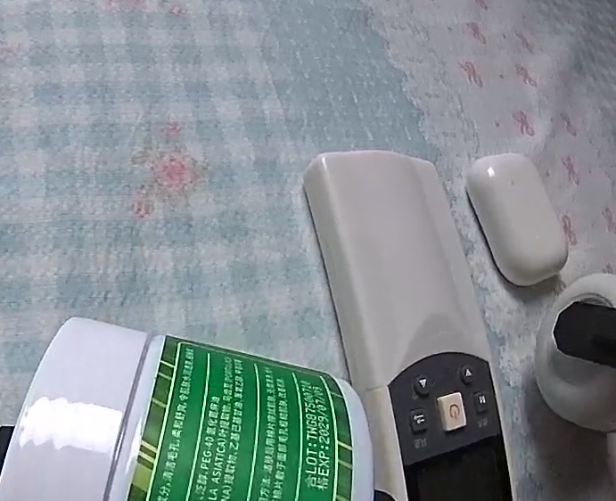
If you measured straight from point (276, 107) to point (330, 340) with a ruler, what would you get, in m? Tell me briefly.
0.090 m or so.
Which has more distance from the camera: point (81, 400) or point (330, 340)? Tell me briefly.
Looks like point (330, 340).
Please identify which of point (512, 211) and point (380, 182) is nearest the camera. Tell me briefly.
Point (380, 182) is closer to the camera.
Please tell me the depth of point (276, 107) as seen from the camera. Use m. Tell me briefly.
Depth: 0.207 m.
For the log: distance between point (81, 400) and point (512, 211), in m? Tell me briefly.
That's roughly 0.202 m.
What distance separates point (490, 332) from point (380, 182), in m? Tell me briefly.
I get 0.077 m.
